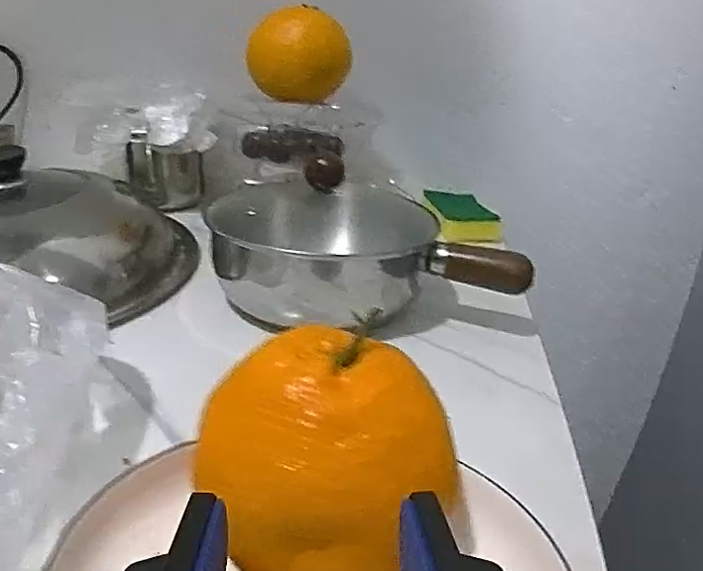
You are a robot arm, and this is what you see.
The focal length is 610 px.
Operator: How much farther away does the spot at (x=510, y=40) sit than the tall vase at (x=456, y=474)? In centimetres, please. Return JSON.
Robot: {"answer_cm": null}
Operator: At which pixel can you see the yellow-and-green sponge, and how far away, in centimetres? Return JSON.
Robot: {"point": [462, 216], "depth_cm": 61.5}
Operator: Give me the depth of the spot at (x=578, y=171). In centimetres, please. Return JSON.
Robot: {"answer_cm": 66.3}
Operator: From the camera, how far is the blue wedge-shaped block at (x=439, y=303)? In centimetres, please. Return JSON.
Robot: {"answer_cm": null}
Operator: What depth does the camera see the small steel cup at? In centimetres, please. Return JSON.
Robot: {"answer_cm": 59.6}
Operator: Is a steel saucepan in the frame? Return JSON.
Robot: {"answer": true}
